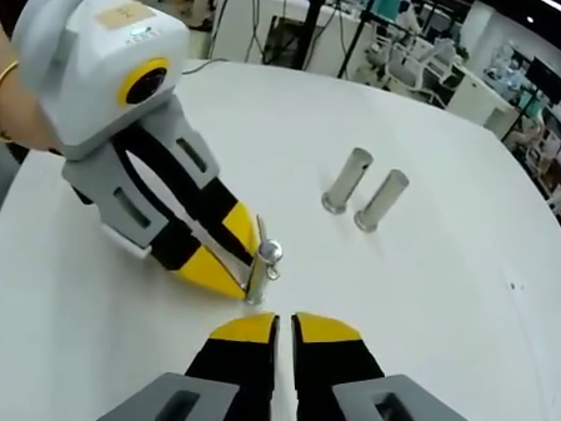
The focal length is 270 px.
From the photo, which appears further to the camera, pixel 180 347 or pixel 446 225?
pixel 446 225

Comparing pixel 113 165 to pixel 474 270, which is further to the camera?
pixel 474 270

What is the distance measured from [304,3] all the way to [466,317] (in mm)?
2052

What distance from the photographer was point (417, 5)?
3.745 meters

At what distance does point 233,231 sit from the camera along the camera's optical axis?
16.1 cm

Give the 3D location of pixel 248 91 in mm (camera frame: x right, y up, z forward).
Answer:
(-47, 172, 355)

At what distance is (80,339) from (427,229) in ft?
1.113

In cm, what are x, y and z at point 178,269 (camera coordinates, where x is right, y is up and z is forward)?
(-5.5, -3.2, 13.4)

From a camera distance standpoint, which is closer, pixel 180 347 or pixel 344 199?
pixel 180 347

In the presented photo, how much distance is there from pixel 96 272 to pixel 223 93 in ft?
0.934

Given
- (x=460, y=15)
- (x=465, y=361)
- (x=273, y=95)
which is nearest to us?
(x=465, y=361)

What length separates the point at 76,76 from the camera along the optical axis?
0.206ft

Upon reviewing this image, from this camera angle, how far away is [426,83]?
2.920 meters

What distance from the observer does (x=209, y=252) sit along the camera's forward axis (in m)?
0.146

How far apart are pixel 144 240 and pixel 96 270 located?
0.073 m

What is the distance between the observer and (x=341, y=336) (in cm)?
8.9

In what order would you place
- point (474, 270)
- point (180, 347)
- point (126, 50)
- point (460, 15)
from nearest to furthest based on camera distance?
point (126, 50) → point (180, 347) → point (474, 270) → point (460, 15)

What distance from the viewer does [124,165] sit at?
0.121 m

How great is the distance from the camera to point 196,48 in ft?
7.236

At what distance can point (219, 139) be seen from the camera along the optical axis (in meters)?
0.271

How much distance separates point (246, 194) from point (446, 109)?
3551mm

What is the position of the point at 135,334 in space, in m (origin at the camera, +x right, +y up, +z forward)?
(-0.092, -0.080, 0.137)

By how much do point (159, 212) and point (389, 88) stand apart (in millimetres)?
2891
